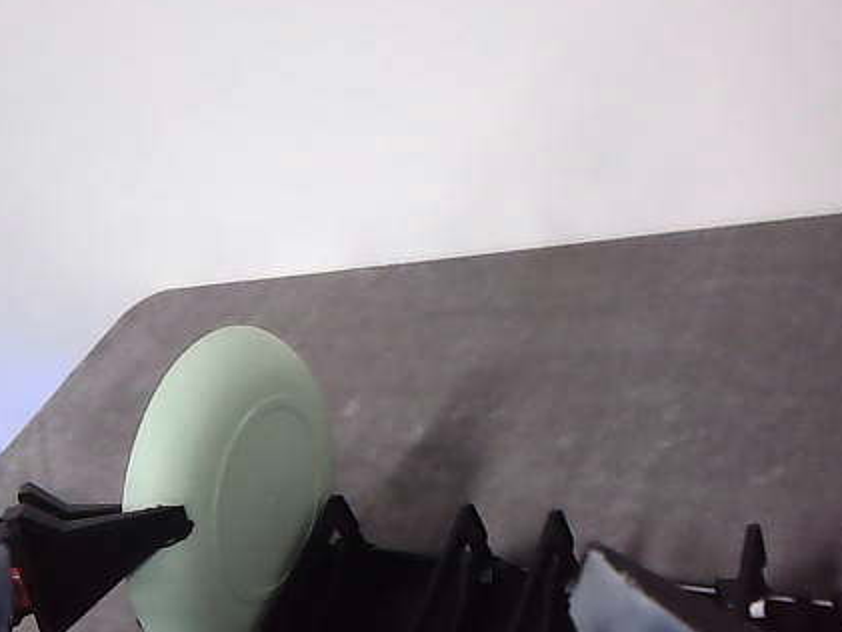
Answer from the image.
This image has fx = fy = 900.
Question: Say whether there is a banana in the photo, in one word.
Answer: No

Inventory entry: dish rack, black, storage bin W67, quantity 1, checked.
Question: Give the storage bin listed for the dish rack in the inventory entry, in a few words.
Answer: Bin W67

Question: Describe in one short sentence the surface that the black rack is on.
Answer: The rack is on a grey tabletop with a slightly mottled look.

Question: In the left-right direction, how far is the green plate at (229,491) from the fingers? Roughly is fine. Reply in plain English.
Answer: Relative to the jaws, the side-to-side position of the green plate at (229,491) is 34 millimeters to the left.

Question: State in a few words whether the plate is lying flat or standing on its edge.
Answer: Standing on its edge

